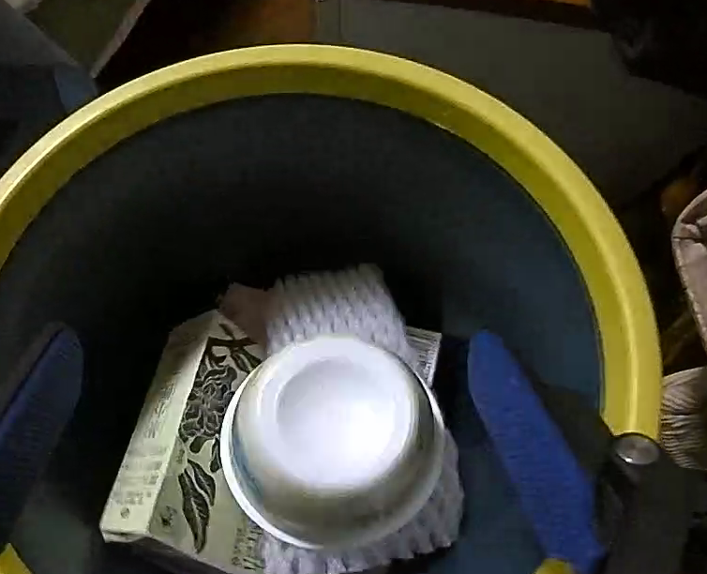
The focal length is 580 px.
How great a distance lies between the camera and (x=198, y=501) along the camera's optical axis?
215mm

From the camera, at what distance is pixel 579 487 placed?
3.11 inches

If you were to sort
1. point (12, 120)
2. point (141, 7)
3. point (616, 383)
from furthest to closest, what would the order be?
point (141, 7)
point (12, 120)
point (616, 383)

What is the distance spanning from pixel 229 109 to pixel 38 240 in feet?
0.30

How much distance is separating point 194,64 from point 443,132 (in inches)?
3.96

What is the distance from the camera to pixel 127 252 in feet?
0.78

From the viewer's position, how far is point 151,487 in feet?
0.68

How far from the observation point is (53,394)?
0.10 meters

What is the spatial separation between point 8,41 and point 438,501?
1.338 ft

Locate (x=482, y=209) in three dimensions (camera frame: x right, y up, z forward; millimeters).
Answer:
(51, 29, 224)

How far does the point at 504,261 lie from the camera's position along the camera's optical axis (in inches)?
8.98

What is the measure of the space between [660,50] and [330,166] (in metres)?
0.20

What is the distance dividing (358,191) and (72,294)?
13.0 centimetres

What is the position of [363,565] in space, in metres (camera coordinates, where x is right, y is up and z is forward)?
(0.007, -0.117, 0.221)

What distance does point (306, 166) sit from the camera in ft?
0.80

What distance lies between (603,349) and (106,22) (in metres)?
0.95

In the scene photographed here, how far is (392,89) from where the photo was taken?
208mm

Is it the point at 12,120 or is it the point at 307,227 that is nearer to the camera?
the point at 307,227

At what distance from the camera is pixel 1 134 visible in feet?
1.42

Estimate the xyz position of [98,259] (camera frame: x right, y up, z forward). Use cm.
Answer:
(-10.6, 0.9, 22.4)

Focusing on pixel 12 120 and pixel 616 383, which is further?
pixel 12 120

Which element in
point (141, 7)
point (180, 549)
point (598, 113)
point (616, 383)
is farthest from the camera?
point (141, 7)

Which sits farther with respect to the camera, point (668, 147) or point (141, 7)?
point (141, 7)
